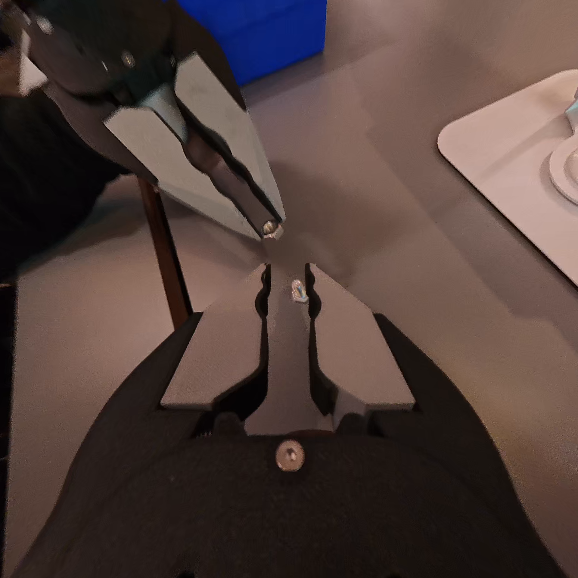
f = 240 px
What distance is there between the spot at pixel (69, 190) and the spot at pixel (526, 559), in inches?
14.1 inches
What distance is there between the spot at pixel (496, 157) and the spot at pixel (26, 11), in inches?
13.0 inches
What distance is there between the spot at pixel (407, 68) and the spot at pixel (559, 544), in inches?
16.4 inches
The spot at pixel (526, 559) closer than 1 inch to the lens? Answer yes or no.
no
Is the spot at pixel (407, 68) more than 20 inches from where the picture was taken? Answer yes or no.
no
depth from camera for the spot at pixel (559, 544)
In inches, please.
5.0 inches
